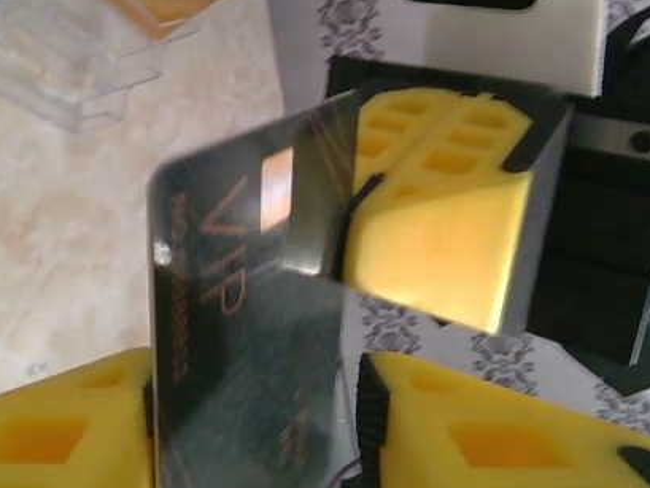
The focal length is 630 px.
How far off are the gripper fingertips from the dark card near (242, 321)?
-> 0.4 in
